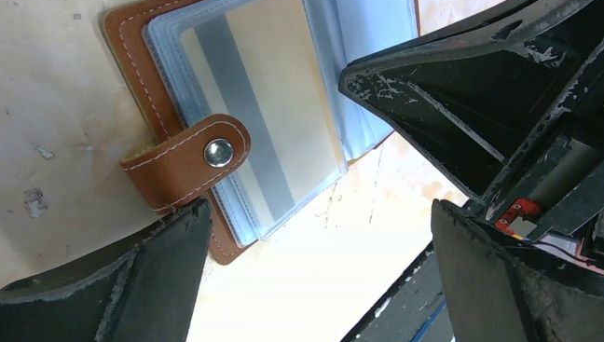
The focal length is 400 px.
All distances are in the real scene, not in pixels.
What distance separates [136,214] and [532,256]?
12.1 centimetres

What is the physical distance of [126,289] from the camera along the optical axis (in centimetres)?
8.8

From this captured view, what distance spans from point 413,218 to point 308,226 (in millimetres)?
107

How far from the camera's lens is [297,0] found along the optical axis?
16.0 cm

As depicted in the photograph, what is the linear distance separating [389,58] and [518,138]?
56 mm

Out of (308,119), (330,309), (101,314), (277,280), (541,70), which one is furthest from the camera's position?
(330,309)

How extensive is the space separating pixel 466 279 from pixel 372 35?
127 mm

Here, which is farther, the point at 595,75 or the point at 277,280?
the point at 277,280

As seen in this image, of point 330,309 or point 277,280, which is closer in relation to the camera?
point 277,280

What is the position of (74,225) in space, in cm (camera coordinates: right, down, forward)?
(-7.1, 1.7, 12.8)

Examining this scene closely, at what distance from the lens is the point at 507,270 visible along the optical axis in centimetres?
8.8

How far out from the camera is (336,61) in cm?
18.1

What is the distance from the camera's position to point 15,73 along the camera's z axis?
10.9cm

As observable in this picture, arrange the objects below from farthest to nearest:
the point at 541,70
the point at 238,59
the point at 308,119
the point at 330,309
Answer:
the point at 330,309 > the point at 308,119 > the point at 238,59 > the point at 541,70

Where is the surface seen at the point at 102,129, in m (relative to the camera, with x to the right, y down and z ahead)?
(-0.062, -0.013, 0.127)

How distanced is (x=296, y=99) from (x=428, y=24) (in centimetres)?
12.2

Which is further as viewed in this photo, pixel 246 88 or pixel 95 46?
pixel 246 88

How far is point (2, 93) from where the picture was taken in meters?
0.108

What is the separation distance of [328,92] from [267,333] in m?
0.121

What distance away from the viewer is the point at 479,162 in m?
0.154

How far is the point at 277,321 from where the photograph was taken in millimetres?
205

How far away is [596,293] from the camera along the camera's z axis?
0.214ft

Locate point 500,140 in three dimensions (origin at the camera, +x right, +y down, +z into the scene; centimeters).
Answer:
(7.1, -1.1, 14.0)
